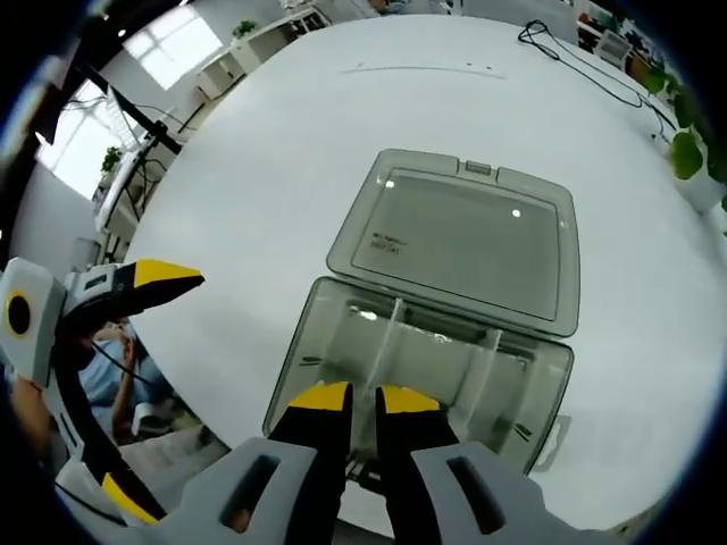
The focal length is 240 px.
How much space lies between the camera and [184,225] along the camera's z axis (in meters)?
0.296

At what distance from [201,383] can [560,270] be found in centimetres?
33.8

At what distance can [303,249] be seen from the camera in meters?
0.208

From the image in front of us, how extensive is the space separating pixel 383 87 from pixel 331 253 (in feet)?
0.927

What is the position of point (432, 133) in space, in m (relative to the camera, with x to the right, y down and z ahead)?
(0.071, -0.151, 0.212)

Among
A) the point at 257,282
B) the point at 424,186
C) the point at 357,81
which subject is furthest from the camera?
the point at 357,81

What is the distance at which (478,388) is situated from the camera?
0.136 metres

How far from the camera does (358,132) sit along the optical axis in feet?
0.788

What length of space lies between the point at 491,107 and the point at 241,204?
32.9 cm

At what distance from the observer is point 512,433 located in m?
0.112

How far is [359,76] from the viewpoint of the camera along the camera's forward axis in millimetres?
293

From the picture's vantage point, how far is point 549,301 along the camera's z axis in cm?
11.5

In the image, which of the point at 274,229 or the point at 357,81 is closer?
the point at 274,229

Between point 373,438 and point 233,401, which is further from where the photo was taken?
point 233,401

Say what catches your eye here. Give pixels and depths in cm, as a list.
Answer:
- box [298,361]: 14.0 cm

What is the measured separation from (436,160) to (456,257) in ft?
0.265

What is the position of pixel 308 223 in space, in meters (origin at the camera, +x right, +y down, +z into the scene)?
(-0.052, -0.051, 0.216)

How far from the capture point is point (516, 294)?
12.5cm
